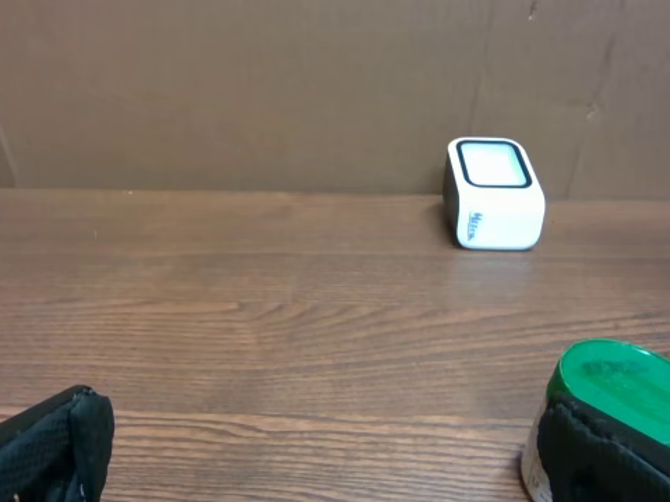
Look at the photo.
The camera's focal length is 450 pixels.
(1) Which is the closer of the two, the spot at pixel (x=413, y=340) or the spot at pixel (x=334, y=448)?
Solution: The spot at pixel (x=334, y=448)
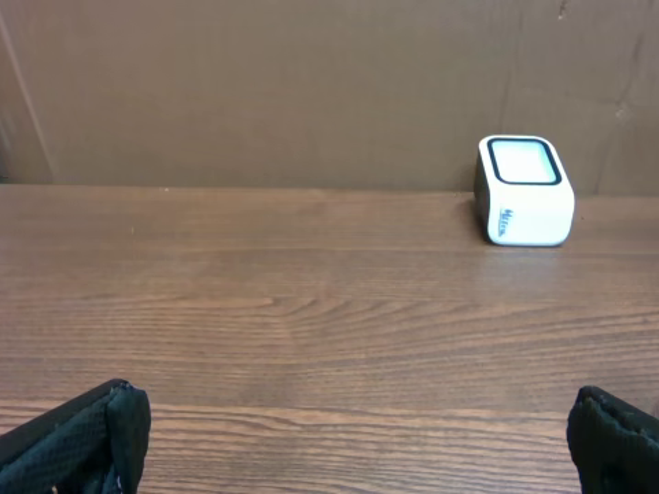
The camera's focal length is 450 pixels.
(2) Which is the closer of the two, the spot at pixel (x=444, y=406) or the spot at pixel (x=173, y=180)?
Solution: The spot at pixel (x=444, y=406)
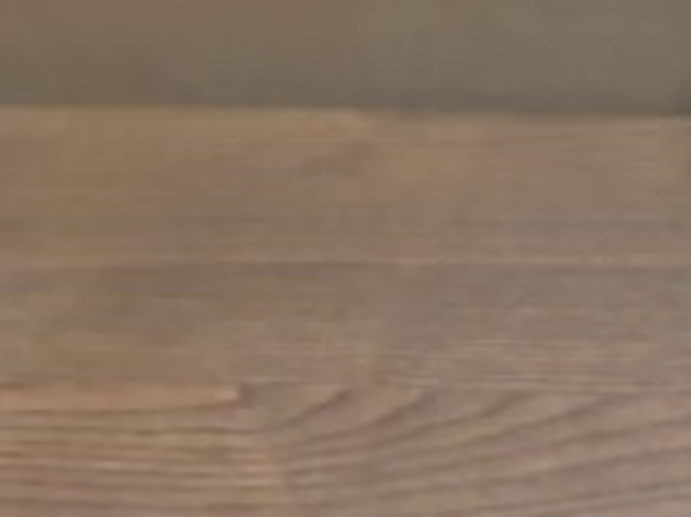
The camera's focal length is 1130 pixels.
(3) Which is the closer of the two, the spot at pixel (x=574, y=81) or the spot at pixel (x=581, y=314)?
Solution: The spot at pixel (x=581, y=314)
